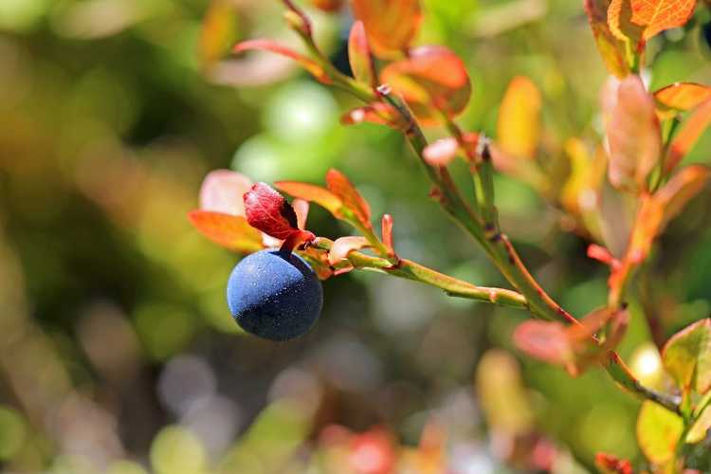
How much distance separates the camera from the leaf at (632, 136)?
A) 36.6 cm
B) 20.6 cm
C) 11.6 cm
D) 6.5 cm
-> C
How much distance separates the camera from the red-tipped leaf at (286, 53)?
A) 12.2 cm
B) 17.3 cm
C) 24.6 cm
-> A
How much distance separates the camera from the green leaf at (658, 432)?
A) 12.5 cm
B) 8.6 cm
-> A
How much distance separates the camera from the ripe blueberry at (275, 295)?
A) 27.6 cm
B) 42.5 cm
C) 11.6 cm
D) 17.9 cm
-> C
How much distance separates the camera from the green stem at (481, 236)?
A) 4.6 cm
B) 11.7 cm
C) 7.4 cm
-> B
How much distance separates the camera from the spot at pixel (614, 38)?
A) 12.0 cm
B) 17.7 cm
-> A
